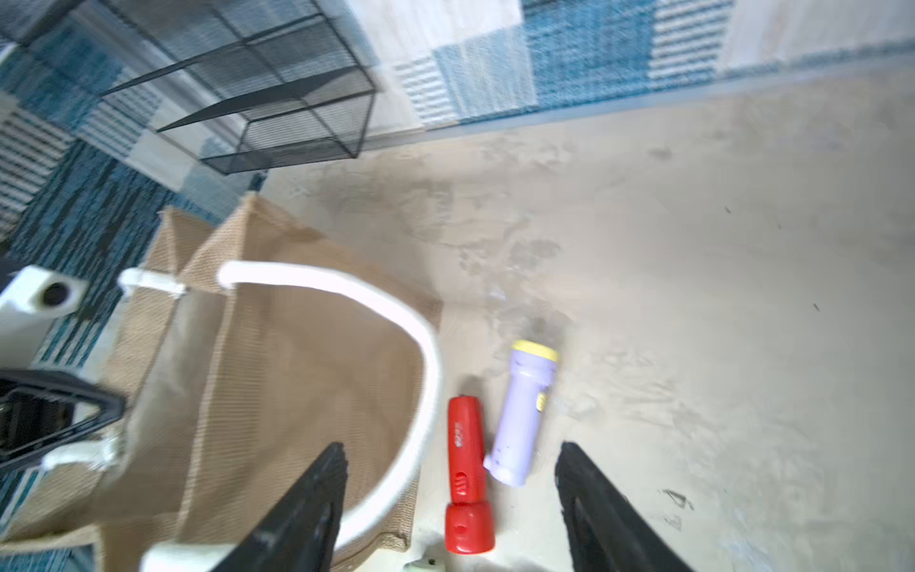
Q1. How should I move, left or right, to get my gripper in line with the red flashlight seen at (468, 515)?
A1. The answer is right.

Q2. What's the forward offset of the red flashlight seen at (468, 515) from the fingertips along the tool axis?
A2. Estimated 0.104 metres.

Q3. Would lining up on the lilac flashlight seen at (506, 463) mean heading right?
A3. yes

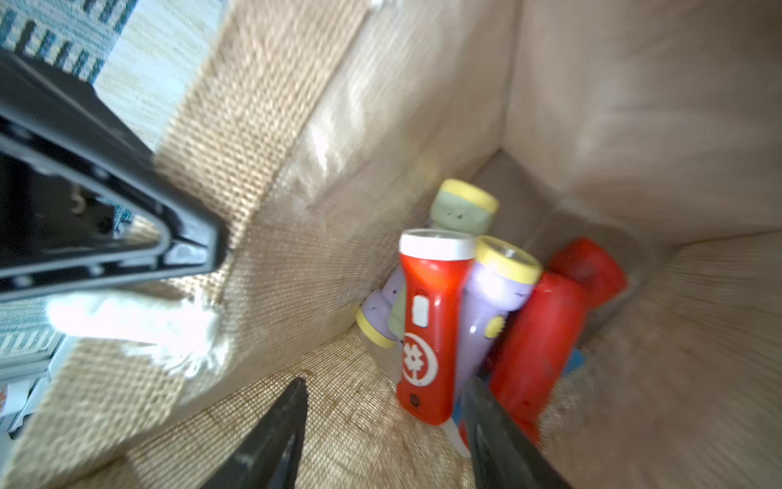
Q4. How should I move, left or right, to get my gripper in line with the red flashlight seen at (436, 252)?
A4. The answer is right.

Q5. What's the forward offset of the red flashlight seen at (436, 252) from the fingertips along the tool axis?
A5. Estimated 0.061 metres.

